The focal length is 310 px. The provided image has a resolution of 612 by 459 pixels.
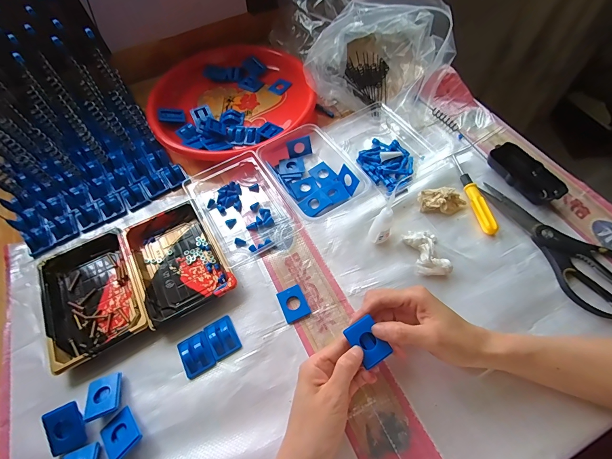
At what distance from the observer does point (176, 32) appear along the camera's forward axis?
62.4 centimetres

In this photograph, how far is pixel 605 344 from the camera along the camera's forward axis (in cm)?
31.5

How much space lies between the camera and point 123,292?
41.4 centimetres

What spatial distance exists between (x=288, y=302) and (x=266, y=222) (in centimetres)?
12.6

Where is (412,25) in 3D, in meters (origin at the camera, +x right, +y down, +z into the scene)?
(0.186, -0.355, 0.541)

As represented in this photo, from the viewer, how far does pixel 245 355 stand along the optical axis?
36.7 cm

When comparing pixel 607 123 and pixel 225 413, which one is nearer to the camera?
pixel 225 413

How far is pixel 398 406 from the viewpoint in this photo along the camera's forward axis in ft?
1.09

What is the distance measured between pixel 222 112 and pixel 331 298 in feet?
1.35

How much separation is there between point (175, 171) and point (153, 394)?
1.061 feet

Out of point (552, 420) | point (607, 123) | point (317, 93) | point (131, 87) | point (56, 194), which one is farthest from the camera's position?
point (607, 123)

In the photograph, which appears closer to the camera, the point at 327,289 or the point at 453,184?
the point at 327,289

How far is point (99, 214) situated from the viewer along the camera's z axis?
480 mm

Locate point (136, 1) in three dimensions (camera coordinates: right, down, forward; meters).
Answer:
(-0.315, -0.423, 0.576)

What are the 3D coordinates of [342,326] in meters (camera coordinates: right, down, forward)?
(0.045, 0.118, 0.379)

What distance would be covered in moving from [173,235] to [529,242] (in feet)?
1.65

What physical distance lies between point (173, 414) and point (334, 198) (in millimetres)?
341

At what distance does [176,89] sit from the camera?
0.61 metres

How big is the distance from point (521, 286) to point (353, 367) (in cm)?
25.6

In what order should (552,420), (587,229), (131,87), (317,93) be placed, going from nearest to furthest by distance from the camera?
(552,420) < (587,229) < (317,93) < (131,87)

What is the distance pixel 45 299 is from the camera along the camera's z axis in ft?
1.31

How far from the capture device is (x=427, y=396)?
33.5 centimetres

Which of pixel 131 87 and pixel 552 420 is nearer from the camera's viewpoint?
pixel 552 420
